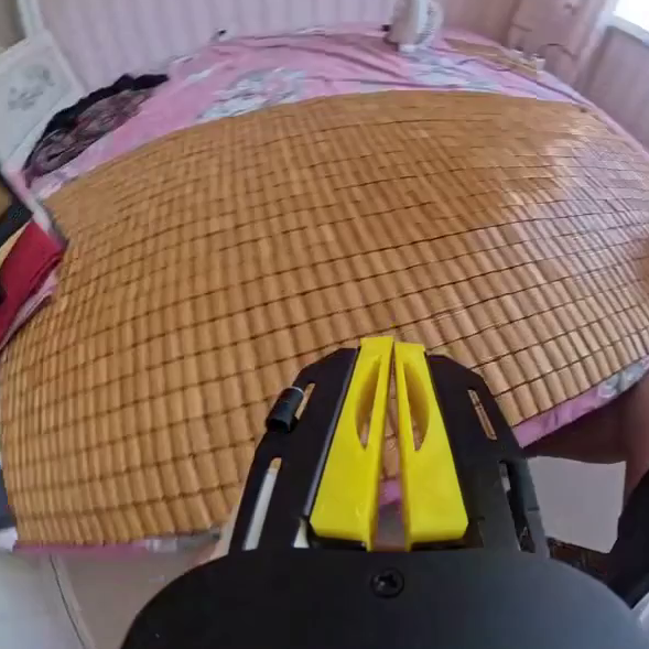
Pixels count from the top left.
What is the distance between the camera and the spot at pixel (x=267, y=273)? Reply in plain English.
The spot at pixel (x=267, y=273) sits about 52.1 centimetres away.
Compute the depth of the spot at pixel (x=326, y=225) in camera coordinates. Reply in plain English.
56.6 centimetres from the camera.
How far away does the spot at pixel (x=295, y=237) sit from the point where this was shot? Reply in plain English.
Roughly 55.6 centimetres from the viewpoint.
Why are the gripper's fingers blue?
They're yellow, not blue.
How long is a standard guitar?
A standard full-size guitar is about one metre long.
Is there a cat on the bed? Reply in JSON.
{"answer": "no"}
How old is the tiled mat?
The photo can't show how old the mat is.
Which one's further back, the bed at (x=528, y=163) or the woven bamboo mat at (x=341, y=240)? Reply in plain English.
the bed
